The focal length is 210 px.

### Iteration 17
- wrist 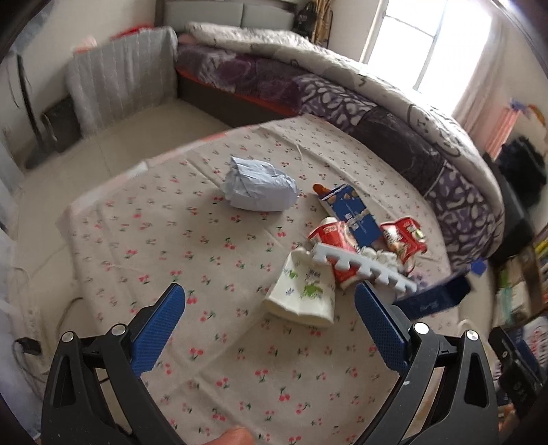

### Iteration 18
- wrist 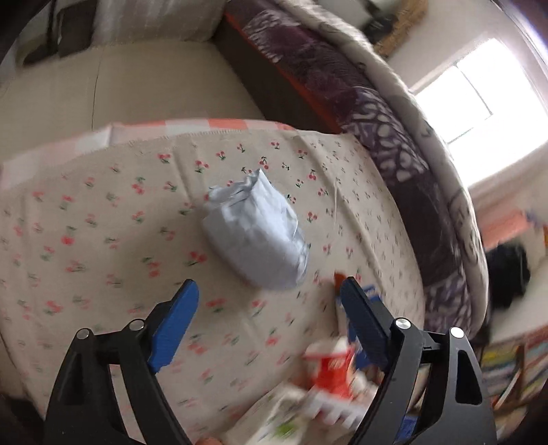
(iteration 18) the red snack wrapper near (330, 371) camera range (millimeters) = 166
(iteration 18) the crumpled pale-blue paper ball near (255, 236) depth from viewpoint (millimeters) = 157
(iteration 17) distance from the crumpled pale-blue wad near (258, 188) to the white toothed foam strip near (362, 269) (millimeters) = 162
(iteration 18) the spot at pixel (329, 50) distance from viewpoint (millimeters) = 462
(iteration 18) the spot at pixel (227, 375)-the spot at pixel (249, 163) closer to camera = spot at pixel (227, 375)
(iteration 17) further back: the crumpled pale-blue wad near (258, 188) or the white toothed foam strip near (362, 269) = crumpled pale-blue wad
